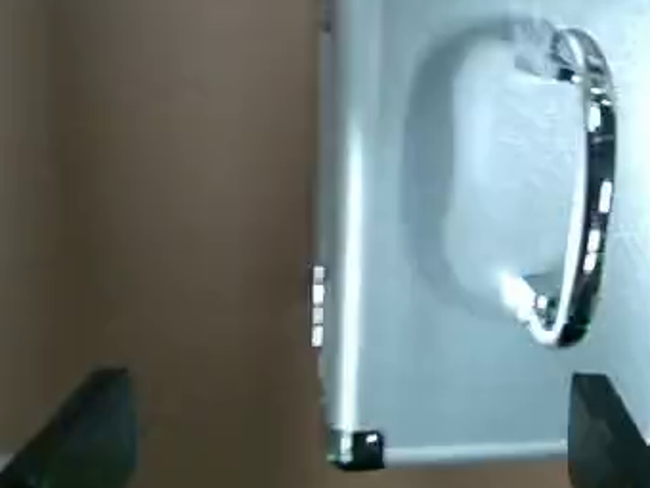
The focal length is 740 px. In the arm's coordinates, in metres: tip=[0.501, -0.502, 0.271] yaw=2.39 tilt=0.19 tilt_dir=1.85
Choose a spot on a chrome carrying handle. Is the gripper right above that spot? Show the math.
Chrome carrying handle: at (555, 322)
Going straight down, the gripper lands at: (310, 128)
Offset right in the picture ≈ 0.073 m
Offset up in the picture ≈ -0.030 m
Picture right, in the arm's axes = (cos(yaw), sin(yaw)) = (cos(2.39), sin(2.39)) = (-0.731, 0.683)
Picture up, in the arm's axes = (-sin(yaw), cos(yaw)) = (-0.683, -0.731)
Move = offset right × picture right + offset up × picture up = 0.073 × (-0.731, 0.683) + (-0.030) × (-0.683, -0.731) = (-0.033, 0.072) m
New position = tip + move = (0.501, -0.502) + (-0.033, 0.072) = (0.468, -0.430) m
Length of the move = √((-0.033)² + 0.072²) = 0.079 m
Lined up (within 0.02 m)? 0.079 ≥ 0.02, so no
